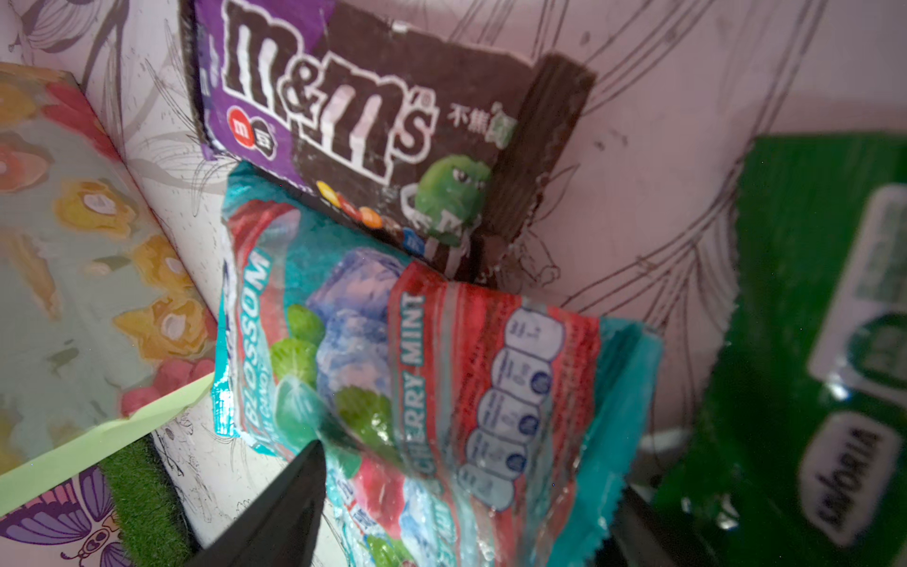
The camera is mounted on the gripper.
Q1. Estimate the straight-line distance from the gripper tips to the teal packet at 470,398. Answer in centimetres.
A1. 3.9

